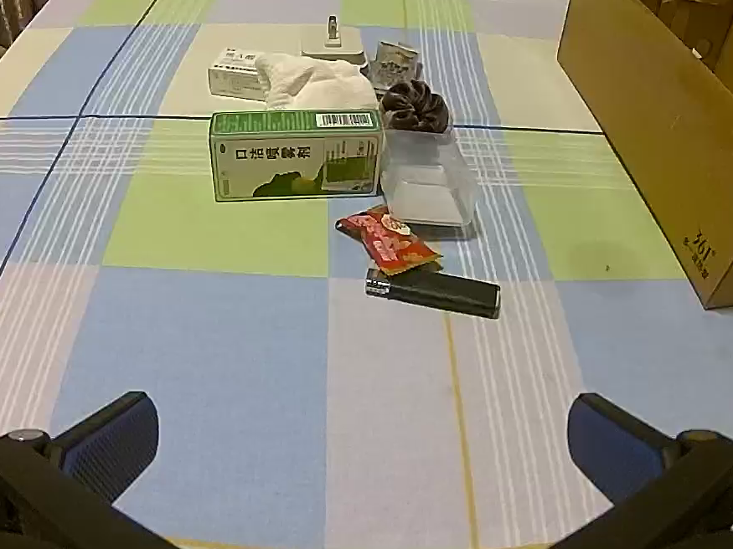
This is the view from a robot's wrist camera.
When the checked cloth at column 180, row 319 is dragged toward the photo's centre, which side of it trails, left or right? Left.
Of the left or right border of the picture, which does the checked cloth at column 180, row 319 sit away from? Right.
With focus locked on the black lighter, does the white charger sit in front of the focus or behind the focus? Behind the focus.
